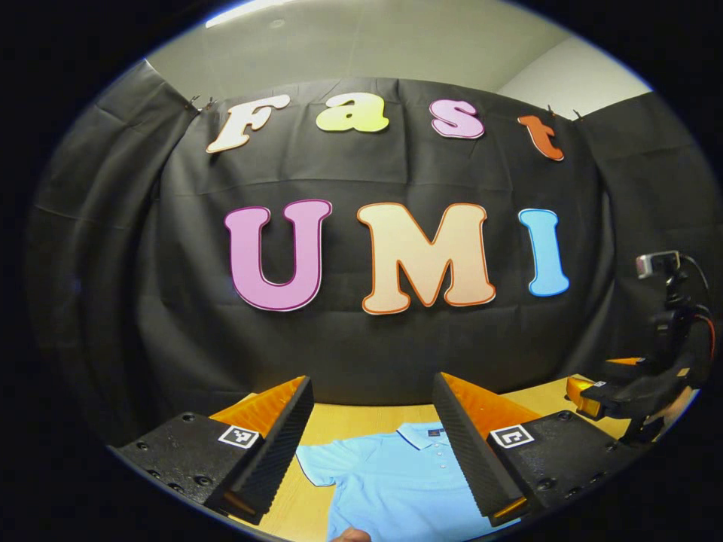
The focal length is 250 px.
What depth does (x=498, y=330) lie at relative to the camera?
20.97 inches

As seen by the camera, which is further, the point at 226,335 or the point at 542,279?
the point at 226,335

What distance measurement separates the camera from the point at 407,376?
554 mm

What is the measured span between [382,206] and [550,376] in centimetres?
78.2

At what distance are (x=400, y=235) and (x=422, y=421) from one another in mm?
524

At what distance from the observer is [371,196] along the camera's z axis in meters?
0.588

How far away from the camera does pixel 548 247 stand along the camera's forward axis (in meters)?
0.527

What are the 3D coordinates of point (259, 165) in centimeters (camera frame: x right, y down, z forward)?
(-31.3, -36.1, 62.1)

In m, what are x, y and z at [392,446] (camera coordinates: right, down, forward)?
(0.056, 0.410, 0.369)

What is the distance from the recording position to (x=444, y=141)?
59.8 centimetres

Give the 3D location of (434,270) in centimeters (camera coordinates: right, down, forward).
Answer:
(17.4, -0.1, 55.3)

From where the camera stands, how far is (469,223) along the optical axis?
0.557 meters

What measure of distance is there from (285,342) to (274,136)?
0.713 meters

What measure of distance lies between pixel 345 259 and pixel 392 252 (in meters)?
0.114

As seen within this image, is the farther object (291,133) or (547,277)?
(291,133)

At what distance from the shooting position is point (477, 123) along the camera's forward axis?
59.1cm

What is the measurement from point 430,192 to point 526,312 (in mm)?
447

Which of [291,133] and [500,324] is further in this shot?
[291,133]

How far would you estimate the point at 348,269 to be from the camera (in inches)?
22.49

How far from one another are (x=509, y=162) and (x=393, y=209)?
1.394 ft

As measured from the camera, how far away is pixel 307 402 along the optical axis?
12.5 cm
